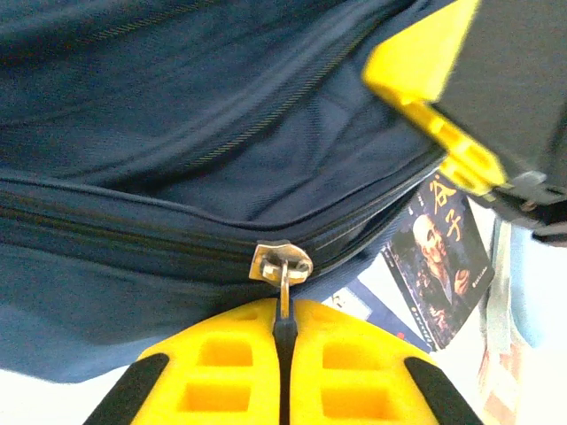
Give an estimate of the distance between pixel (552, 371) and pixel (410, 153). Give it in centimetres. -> Roughly 54.5 cm
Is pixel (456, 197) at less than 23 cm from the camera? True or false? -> False
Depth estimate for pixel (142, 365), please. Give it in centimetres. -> Roughly 6.1 cm
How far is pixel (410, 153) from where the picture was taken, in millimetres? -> Roughly 102 mm
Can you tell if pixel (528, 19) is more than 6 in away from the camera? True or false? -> False
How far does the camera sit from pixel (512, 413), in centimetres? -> Roughly 37.4 cm
